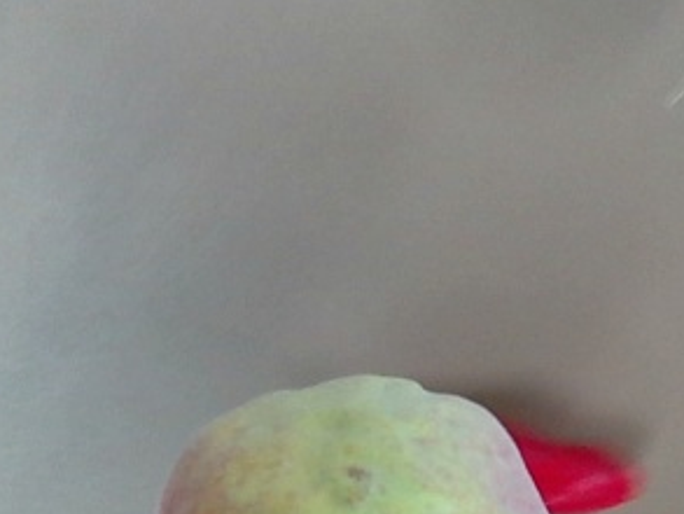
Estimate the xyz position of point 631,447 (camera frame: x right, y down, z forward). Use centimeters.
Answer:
(13.5, 8.9, 41.0)

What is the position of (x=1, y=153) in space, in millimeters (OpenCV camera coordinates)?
(-123, -38, 340)

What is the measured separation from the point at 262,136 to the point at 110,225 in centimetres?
6.8

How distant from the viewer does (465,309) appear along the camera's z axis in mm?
376

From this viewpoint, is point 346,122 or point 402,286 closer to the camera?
point 346,122

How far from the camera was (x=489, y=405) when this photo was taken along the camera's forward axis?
0.40 meters

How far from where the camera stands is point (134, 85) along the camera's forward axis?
0.33 meters

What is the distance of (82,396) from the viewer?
386mm

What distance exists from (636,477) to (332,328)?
0.545 ft

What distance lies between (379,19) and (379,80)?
0.02 meters

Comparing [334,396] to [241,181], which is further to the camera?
[241,181]

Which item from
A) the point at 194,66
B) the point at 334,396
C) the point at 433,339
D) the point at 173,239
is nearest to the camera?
the point at 334,396

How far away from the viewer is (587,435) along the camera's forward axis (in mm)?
406

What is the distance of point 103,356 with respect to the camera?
378 mm

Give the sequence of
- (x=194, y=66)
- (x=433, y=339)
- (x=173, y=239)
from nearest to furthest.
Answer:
(x=194, y=66)
(x=173, y=239)
(x=433, y=339)

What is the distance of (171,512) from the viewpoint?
15.7cm

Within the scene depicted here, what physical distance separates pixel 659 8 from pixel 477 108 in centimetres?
7.6

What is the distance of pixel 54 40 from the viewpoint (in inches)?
12.76

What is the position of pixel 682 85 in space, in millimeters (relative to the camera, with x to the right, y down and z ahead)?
(131, -66, 336)

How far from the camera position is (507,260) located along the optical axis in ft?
1.20

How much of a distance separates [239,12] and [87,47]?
54mm

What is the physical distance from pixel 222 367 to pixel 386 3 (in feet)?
0.53
